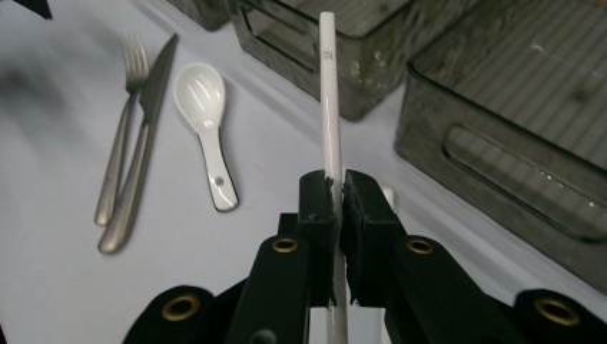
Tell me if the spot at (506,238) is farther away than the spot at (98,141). No
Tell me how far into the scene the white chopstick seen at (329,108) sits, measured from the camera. 11.4 centimetres
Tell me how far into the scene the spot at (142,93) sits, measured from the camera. 28.7 centimetres
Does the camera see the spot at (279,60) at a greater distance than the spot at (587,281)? Yes
